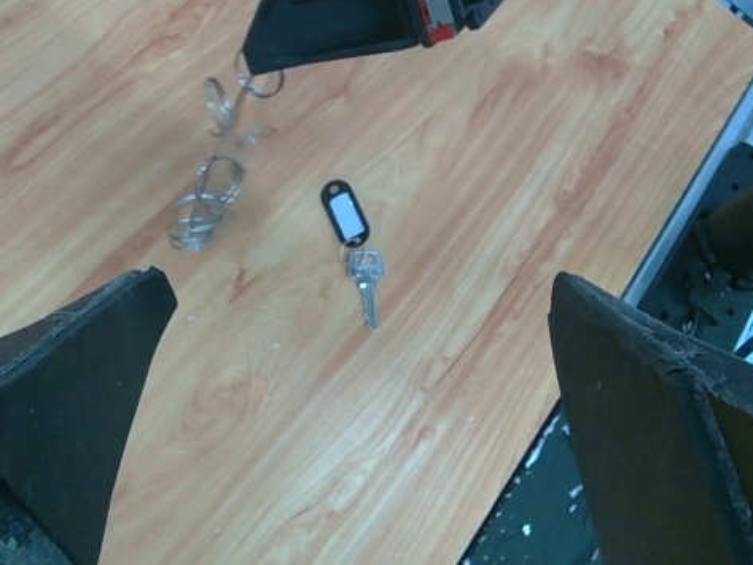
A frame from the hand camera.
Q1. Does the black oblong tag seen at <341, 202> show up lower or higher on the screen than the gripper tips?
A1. Higher.

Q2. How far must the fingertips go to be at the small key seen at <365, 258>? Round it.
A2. 0.30 m.

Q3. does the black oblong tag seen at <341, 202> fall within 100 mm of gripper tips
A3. No

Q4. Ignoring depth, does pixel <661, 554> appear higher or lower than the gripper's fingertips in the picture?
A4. Lower.

